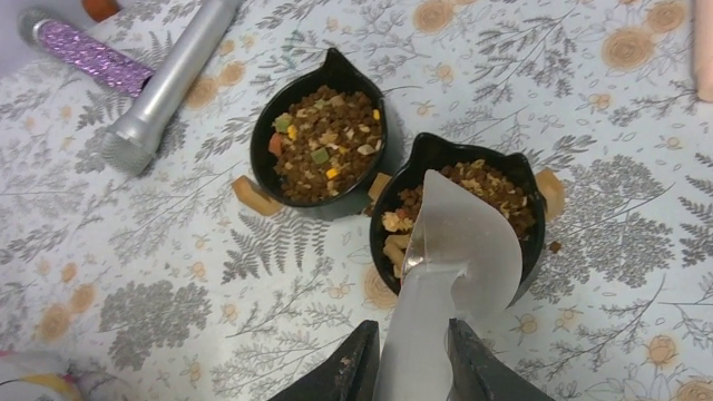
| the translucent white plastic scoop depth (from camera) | 188 mm. |
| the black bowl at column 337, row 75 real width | 125 mm. |
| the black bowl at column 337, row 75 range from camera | 408 mm. |
